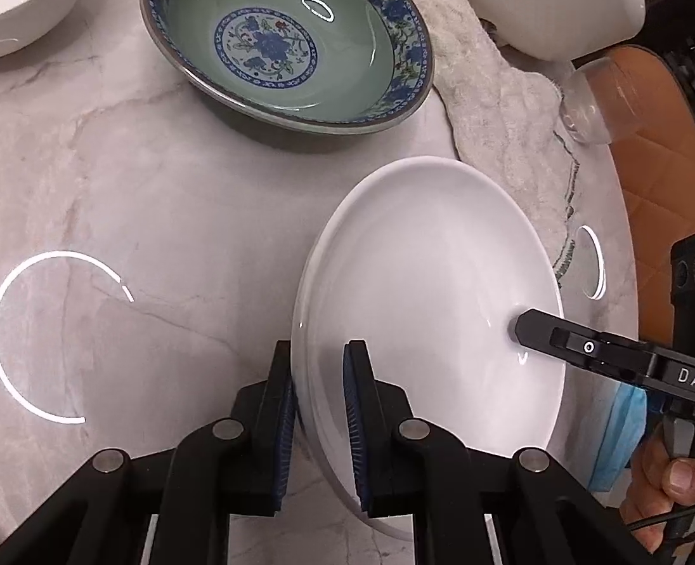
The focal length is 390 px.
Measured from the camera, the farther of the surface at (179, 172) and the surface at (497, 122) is the surface at (497, 122).
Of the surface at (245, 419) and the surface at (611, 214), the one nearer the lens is the surface at (245, 419).
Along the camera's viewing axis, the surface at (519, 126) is 9.8 inches out.
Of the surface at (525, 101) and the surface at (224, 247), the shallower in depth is the surface at (224, 247).
